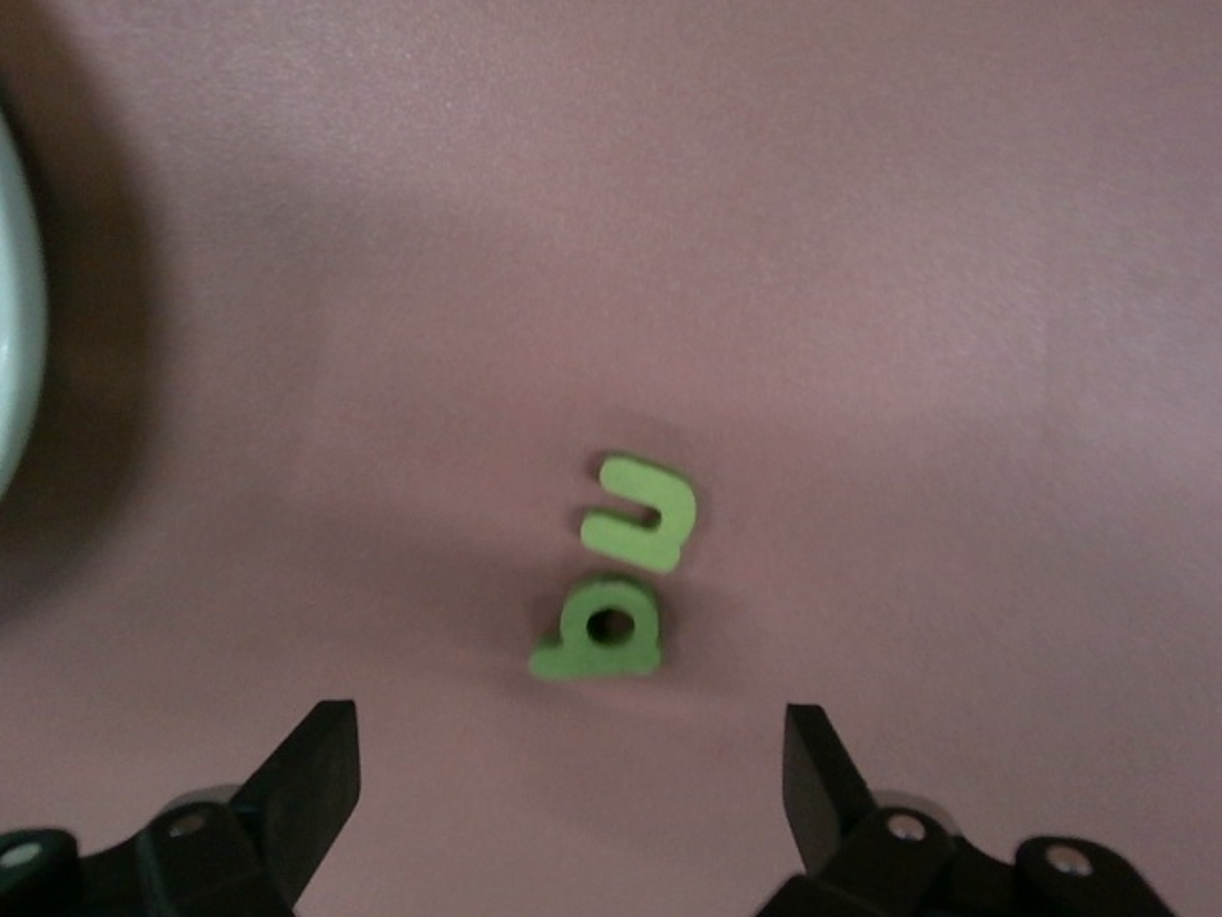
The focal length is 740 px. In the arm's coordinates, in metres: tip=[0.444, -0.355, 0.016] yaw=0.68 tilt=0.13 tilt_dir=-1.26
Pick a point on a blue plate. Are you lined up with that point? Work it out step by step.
Blue plate: pixel (23, 291)
Where the gripper would land: (581, 689)
Gap right in the image ~ -0.105 m
Gap up in the image ~ 0.101 m
Image right, in the arm's axes = (cos(yaw), sin(yaw)) = (cos(0.68), sin(0.68)) = (0.778, 0.629)
Image up, in the arm's axes = (-sin(yaw), cos(yaw)) = (-0.629, 0.778)
Move = gap right * image right + gap up * image up = -0.105 * (0.778, 0.629) + 0.101 * (-0.629, 0.778) = (-0.145, 0.013) m
Target = tip + move = (0.444, -0.355) + (-0.145, 0.013) = (0.299, -0.342) m
Distance to move = sqrt((-0.145)**2 + 0.013**2) = 0.146 m
Lined up (within 0.02 m)? 0.146 >= 0.02, so no
